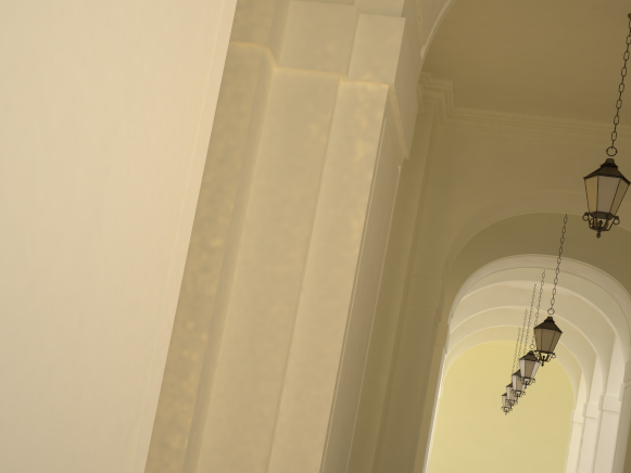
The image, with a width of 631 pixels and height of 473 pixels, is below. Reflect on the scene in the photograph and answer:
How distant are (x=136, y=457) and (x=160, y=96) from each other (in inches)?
36.0

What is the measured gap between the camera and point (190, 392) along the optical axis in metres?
5.28

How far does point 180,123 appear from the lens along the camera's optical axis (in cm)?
243

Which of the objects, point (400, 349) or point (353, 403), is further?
point (400, 349)

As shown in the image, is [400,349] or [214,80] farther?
[400,349]

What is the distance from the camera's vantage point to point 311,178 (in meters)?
5.77

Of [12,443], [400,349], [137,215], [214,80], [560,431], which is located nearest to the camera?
[12,443]

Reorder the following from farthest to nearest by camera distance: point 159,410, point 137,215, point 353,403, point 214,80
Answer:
point 353,403 > point 159,410 > point 214,80 > point 137,215

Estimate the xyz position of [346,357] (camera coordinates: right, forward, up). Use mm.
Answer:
(196, 5879, -754)

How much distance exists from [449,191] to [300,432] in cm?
937

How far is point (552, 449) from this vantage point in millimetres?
38719

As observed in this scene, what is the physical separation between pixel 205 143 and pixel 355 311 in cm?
344

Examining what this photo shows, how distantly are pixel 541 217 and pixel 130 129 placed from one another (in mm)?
17266

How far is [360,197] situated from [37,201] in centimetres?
414

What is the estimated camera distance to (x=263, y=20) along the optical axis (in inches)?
223

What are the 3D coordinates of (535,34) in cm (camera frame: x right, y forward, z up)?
(263, 1180, 240)

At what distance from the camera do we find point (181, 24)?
235cm

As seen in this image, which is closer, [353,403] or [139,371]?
[139,371]

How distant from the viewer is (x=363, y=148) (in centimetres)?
587

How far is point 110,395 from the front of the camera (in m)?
2.19

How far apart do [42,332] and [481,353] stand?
39303 mm

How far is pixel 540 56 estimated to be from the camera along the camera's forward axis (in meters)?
12.4

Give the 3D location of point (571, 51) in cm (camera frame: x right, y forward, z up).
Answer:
(314, 1210, 224)
